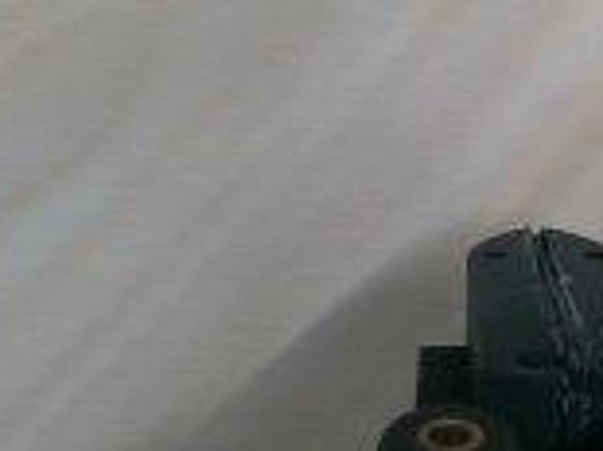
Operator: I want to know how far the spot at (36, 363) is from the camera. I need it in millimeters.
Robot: The depth is 120 millimeters.
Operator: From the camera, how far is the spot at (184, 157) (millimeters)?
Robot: It's about 125 millimeters away.
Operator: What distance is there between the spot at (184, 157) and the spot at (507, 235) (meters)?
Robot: They're about 0.047 meters apart.
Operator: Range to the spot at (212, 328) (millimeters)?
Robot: Approximately 117 millimeters.
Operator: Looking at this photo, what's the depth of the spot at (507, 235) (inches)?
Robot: That's 4.6 inches.
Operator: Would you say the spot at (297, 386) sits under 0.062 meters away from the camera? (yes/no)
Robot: No
